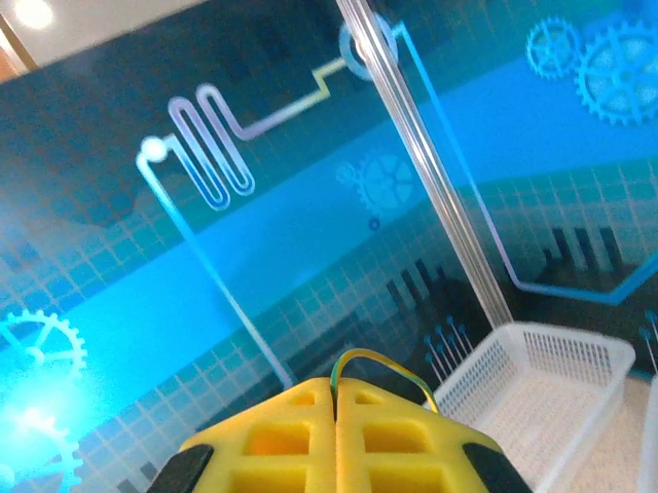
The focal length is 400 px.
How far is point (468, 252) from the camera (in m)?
0.929
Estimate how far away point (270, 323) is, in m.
0.775
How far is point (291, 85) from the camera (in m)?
0.765
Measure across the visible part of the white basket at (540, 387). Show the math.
Real span ≈ 25.3 cm
Edges: (487, 336), (599, 433)
Span in the image = √((599 - 487)² + (433 - 336)²) = 148 px
